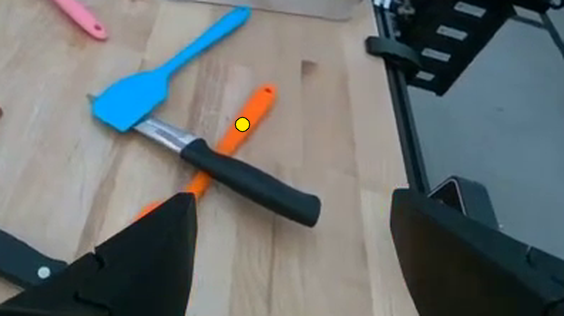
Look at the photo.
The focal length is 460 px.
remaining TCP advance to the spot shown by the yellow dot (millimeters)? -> 237 millimeters.
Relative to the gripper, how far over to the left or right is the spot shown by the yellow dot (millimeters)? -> Left 15 millimeters.
